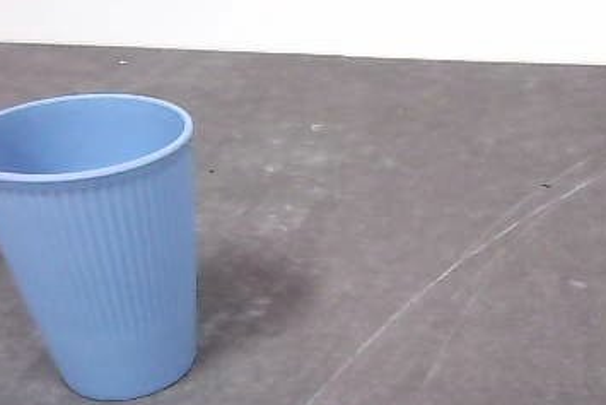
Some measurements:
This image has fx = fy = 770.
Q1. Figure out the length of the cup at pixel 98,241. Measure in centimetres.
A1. 11.9 centimetres

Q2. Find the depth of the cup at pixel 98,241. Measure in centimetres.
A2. 27.0 centimetres

